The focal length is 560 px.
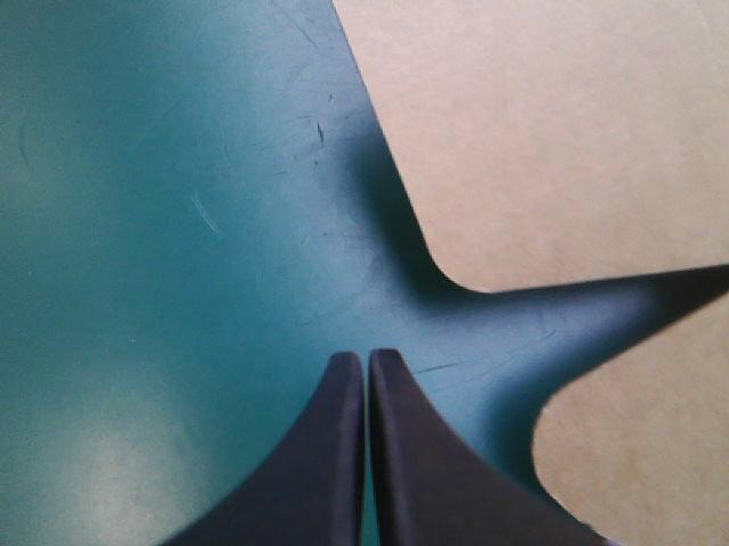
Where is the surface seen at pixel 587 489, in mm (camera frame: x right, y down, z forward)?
(71, 77, 178)

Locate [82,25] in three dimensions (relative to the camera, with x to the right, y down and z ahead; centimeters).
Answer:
(-11.2, -8.9, 23.0)

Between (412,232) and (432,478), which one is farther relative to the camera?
(412,232)

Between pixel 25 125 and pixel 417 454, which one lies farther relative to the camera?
pixel 25 125

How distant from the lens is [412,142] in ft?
0.52

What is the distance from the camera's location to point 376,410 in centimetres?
9.4

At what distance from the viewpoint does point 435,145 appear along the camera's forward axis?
158 mm

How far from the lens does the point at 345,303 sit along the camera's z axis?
0.682 ft

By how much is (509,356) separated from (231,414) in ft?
0.33

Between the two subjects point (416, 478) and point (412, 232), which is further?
point (412, 232)

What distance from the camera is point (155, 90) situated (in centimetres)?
22.5

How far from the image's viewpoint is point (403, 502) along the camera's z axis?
0.07m

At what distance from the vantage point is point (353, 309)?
207mm

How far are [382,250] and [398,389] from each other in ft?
0.38

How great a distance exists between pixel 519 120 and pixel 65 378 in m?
0.18

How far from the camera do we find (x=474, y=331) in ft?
0.68

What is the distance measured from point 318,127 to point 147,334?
0.10 meters
